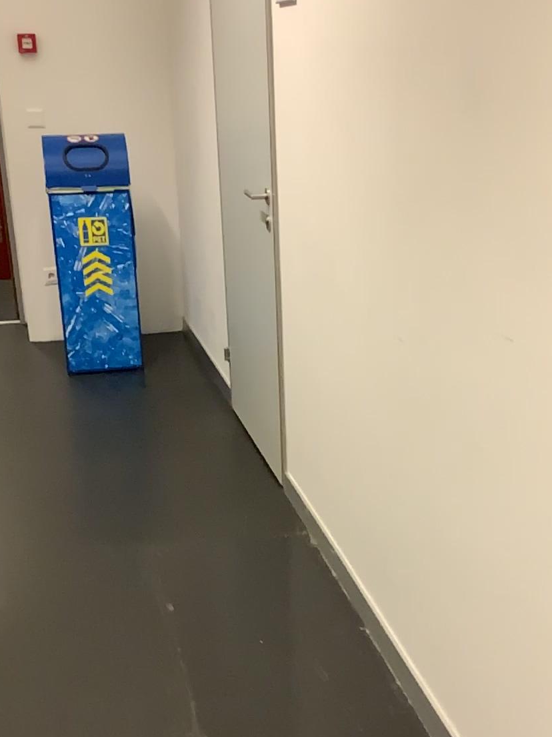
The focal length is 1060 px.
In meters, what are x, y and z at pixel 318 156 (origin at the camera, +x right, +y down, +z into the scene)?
(0.11, -0.56, 2.83)

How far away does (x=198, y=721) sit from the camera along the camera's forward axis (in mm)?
2420

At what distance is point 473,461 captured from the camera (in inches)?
77.8

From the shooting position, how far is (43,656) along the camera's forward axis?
270cm

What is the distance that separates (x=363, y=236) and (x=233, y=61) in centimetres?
154

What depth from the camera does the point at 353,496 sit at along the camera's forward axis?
9.24 ft

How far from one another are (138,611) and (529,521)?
4.83ft

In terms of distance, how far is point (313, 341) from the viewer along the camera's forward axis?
3.06 metres

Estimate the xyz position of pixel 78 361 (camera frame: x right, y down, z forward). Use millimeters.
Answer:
(-915, -32, 4969)

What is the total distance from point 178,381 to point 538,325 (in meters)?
3.38

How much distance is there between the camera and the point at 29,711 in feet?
8.11

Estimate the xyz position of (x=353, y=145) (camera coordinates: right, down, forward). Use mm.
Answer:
(185, -526, 2529)

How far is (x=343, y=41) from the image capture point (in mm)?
2528

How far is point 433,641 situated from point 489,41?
4.14 ft

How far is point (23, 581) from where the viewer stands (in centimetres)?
310

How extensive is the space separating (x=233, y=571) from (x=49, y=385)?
2.10 meters

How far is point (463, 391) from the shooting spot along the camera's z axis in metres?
1.99
